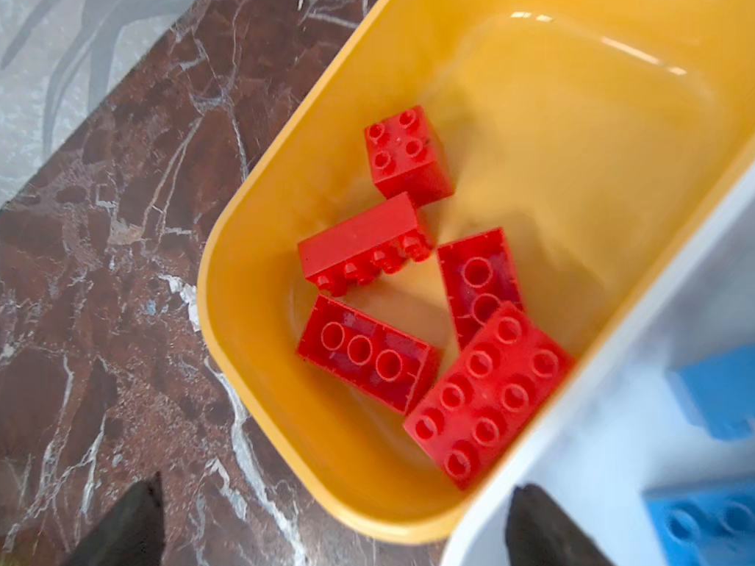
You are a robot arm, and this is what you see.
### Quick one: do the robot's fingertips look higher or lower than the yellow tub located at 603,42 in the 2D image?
lower

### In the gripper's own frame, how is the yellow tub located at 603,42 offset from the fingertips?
right: 14.1 centimetres; up: 5.1 centimetres; forward: 19.6 centimetres

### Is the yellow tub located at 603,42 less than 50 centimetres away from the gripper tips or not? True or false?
true

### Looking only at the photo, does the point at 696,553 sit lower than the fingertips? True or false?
true

